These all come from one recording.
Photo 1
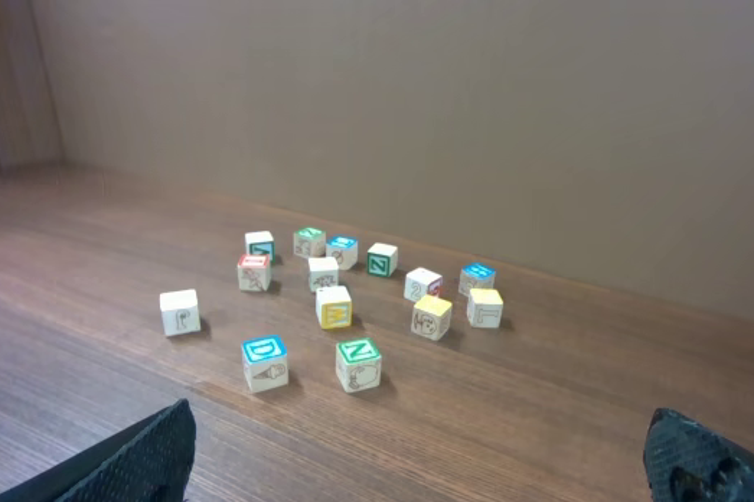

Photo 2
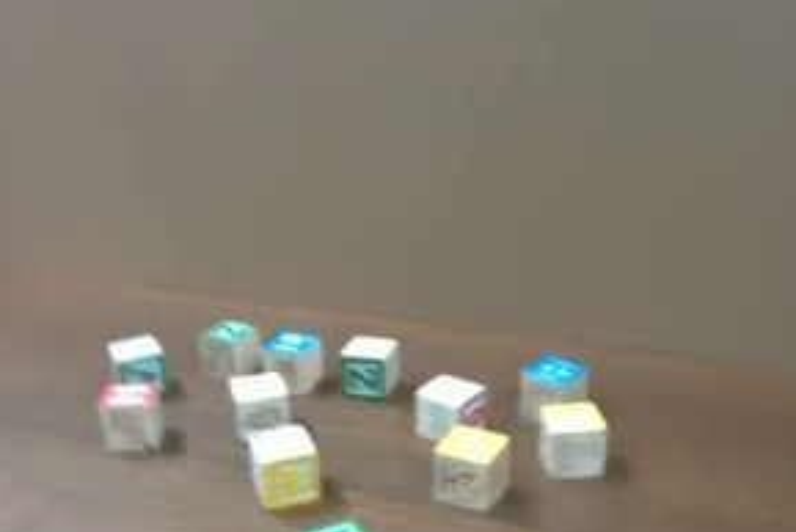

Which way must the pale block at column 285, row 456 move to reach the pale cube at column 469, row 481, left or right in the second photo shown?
right
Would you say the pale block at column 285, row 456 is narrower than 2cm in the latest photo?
no
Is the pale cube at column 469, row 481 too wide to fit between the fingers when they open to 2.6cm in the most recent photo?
yes
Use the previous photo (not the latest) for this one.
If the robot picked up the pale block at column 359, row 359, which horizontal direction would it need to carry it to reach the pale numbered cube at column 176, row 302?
left
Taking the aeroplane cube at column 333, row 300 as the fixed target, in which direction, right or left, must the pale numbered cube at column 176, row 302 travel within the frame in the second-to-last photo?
right
